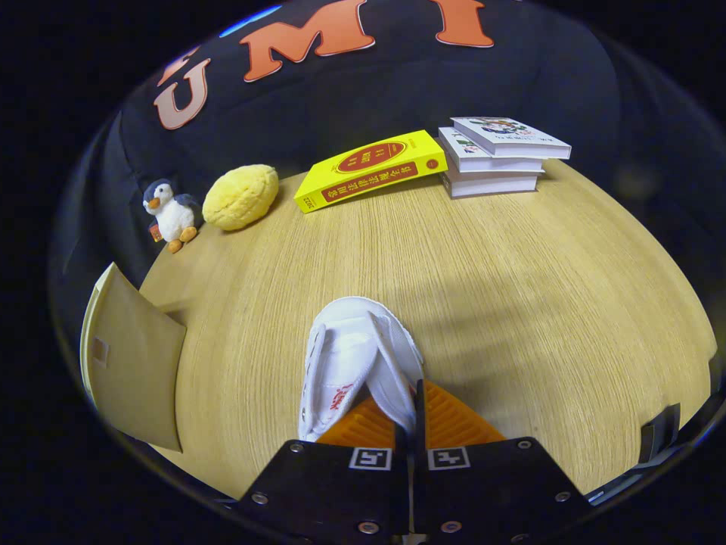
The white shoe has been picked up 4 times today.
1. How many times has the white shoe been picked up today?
4 times.
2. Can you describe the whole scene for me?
A gripper with orange fingers reaches over a light wooden table toward a white shoe. Further back are a penguin plush, a fluffy yellow object, a thick yellow book and a small stack of white books. Behind the table is a dark cloth with large orange letters on it.
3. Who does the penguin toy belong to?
The photo can't tell me that.
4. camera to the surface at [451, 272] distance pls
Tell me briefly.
That's 10.0 inches.
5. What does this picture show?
It shows a gripper at a white shoe on a wooden table, with books and soft toys along the back edge.
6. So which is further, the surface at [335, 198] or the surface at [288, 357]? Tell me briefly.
The surface at [335, 198], it's more distant.
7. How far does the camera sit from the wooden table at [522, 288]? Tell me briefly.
Its depth is about 8.4 inches.
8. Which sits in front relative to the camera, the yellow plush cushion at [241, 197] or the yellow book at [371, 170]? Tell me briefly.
The yellow book is the nearer one.
